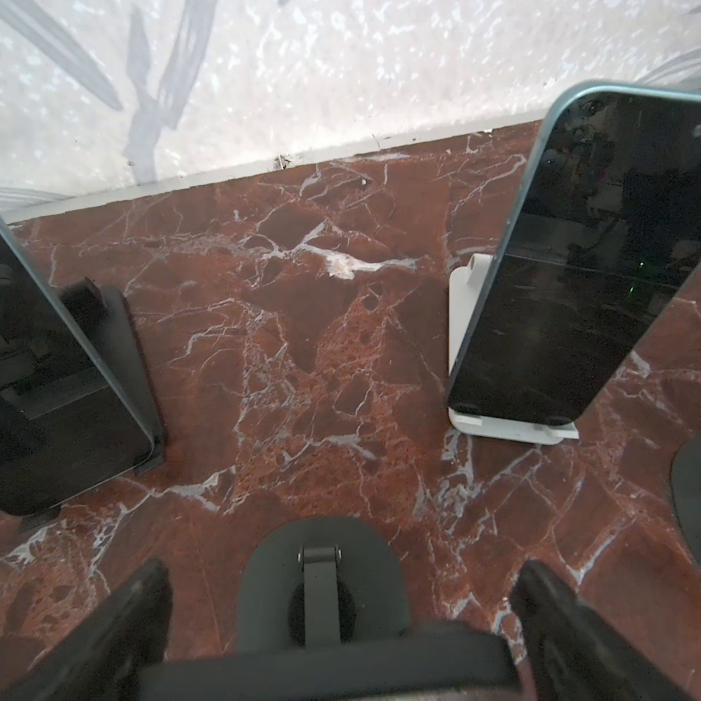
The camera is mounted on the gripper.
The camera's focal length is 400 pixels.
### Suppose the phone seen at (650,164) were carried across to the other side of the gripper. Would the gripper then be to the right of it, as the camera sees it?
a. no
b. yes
b

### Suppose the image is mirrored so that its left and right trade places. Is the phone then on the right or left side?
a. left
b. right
a

